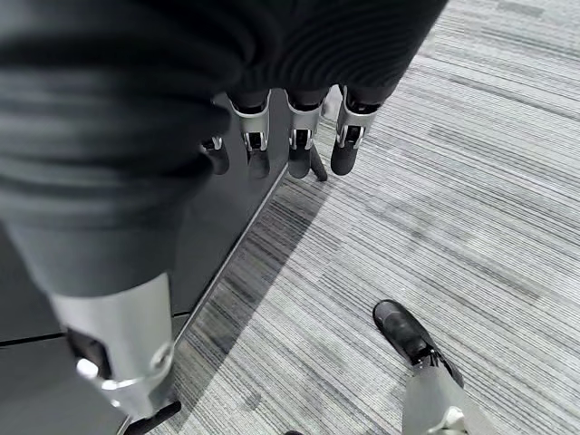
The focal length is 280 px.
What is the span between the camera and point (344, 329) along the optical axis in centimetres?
59.3

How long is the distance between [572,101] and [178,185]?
0.799 metres

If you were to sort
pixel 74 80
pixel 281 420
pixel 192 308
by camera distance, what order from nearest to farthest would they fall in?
1. pixel 74 80
2. pixel 192 308
3. pixel 281 420

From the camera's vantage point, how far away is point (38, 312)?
9.33 inches

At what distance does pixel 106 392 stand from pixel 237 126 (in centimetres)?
28.4

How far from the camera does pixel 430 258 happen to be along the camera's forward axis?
563 mm

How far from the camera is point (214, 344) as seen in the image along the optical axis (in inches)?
27.22

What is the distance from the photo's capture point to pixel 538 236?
513 mm

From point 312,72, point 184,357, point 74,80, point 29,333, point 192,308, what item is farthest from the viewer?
point 184,357

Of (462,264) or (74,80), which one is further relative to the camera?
(462,264)

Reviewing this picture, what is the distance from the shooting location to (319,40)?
0.224ft

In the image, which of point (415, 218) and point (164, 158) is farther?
point (415, 218)

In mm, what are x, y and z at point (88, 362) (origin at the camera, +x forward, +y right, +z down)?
(67, -44, 31)

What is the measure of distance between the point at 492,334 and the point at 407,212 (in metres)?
0.263

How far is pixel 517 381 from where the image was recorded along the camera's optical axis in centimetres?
48.2

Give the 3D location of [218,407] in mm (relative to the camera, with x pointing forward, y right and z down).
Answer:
(658, -132, 405)

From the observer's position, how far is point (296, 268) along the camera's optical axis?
2.144 feet

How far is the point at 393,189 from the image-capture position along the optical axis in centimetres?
61.3

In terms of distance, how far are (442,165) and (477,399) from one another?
17.19 inches

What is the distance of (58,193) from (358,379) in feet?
2.071

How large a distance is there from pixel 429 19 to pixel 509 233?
604 mm

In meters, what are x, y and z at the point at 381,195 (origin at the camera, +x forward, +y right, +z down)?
(0.620, 0.226, -0.076)

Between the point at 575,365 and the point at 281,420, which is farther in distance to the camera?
the point at 281,420
